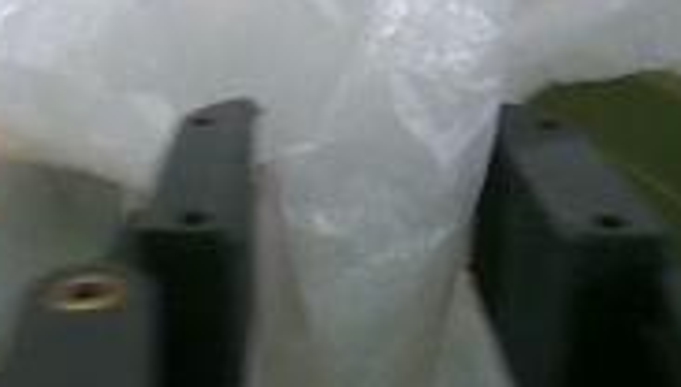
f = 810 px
**Would the spot at pixel [563, 243] be farther from the viewpoint than the spot at pixel [455, 213]? Return a boolean.**
False

**Which one is closer to the lens, the spot at pixel [124, 61] or the spot at pixel [414, 195], in this image?**
The spot at pixel [414, 195].

**The spot at pixel [24, 91] and the spot at pixel [210, 347]: which is further from the camera?**
The spot at pixel [24, 91].

**Find the real distance, not the image one, between the spot at pixel [414, 195] and the spot at pixel [24, 91]. (in cm)**
8.0 centimetres.

